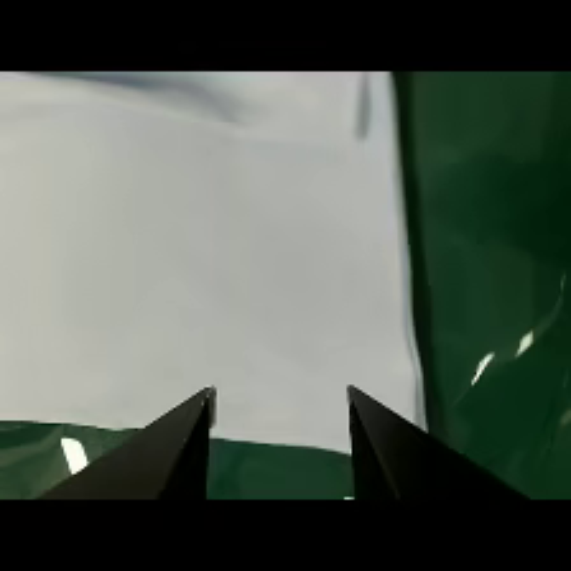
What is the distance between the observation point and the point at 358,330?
0.282m

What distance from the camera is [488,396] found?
26.8 cm

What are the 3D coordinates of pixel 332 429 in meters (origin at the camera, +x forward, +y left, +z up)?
(0.313, -0.045, -0.060)

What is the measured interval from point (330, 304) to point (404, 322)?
36 mm

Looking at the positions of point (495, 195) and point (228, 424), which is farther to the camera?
point (228, 424)

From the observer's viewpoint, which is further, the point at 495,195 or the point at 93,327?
the point at 93,327

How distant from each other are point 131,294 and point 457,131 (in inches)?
7.46

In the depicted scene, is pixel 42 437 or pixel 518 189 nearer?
pixel 518 189

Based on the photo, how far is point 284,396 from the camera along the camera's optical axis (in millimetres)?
316

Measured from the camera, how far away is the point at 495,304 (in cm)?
24.9

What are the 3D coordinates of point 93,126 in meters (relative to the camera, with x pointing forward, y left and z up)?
(0.300, 0.079, 0.098)

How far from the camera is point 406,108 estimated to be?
0.232 m

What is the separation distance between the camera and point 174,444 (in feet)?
0.420

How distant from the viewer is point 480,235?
240 mm

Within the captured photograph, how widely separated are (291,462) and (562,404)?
0.473 feet

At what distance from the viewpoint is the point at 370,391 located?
0.293m

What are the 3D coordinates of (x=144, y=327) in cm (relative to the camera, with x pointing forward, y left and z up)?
(33.7, 6.0, -0.6)

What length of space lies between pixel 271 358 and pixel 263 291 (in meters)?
0.038

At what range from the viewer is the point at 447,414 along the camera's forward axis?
280 mm

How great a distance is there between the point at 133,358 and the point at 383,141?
191 millimetres

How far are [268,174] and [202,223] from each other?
45 millimetres
